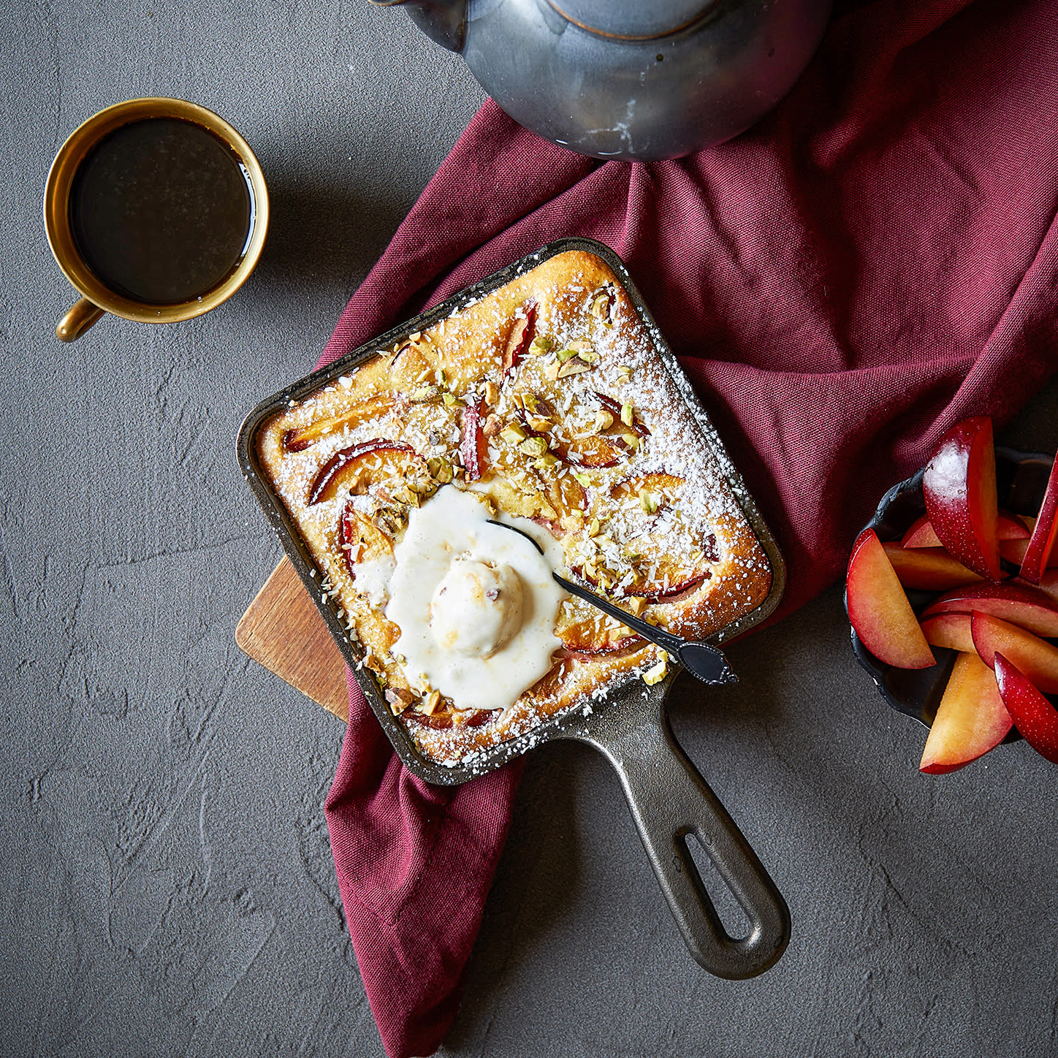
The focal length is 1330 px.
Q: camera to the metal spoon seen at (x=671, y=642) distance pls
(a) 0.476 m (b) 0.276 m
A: a
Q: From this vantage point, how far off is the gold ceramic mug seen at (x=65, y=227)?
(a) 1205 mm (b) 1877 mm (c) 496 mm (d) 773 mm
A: c
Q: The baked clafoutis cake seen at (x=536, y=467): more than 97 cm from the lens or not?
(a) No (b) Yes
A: a
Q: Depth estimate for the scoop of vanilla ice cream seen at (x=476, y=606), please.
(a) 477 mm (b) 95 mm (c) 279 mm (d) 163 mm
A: a
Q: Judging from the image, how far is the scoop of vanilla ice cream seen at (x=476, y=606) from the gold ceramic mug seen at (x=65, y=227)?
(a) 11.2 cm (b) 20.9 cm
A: b
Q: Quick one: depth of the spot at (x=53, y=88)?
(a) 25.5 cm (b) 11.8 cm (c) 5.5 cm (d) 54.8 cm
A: d
